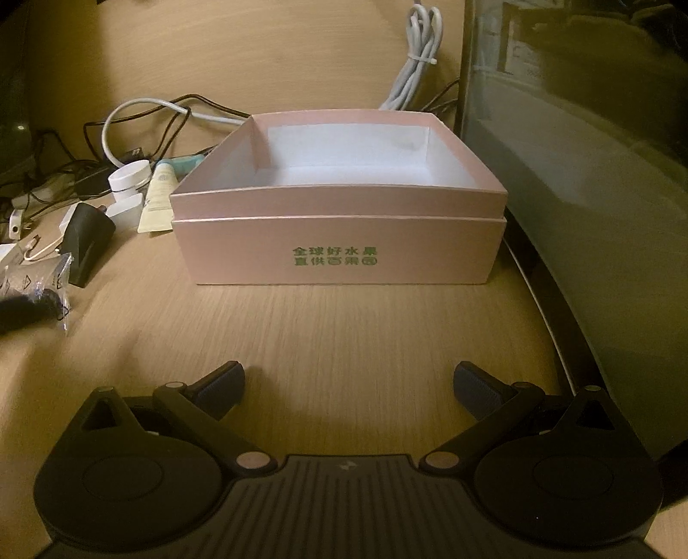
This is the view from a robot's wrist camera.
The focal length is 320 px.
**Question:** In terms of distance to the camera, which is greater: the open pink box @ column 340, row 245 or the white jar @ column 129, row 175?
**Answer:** The white jar

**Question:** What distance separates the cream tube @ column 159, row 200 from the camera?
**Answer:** 26.3cm

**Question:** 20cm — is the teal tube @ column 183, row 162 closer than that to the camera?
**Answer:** No

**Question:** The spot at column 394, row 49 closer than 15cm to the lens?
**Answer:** No

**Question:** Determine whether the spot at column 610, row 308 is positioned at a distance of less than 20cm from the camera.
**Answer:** Yes

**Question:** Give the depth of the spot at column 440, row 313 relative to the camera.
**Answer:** 18.4cm

